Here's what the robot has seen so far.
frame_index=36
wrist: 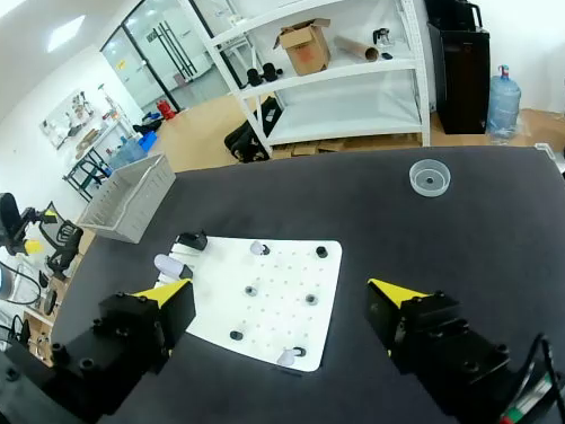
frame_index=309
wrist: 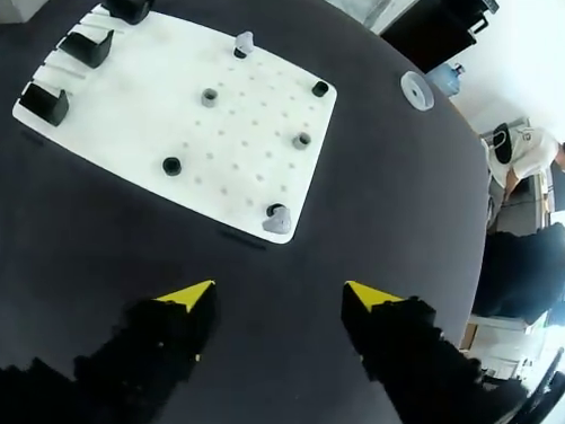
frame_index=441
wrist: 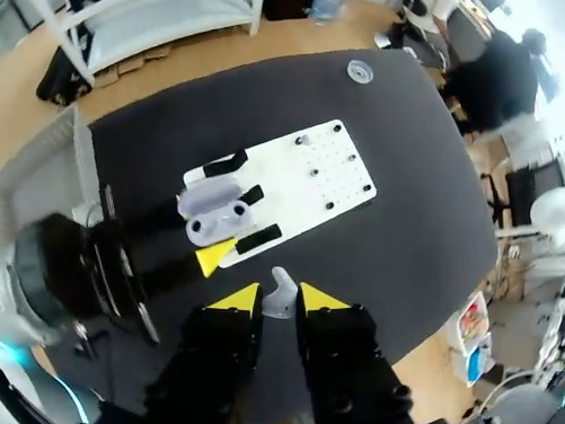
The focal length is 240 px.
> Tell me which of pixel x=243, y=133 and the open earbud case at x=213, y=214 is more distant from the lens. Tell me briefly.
Pixel x=243, y=133.
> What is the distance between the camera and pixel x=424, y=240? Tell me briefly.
42.3 centimetres from the camera.
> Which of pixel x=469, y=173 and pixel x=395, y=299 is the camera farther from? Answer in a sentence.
Pixel x=469, y=173 sits farther back.
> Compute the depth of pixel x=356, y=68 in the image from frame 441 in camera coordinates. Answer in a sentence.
It's roughly 45.1 centimetres from the lens.
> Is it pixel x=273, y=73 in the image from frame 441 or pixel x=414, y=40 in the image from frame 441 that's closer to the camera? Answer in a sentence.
Pretty sure it's pixel x=273, y=73 in the image from frame 441.
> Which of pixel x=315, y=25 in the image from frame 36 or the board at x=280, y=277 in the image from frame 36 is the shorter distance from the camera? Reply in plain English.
Going with the board at x=280, y=277 in the image from frame 36.
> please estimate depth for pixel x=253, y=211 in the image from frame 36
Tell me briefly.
39.3 centimetres.
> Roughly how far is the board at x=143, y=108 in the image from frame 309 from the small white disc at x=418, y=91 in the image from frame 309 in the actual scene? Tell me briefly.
roughly 34.9 centimetres
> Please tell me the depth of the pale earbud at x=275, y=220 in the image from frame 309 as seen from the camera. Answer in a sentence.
It's 15.2 centimetres away.
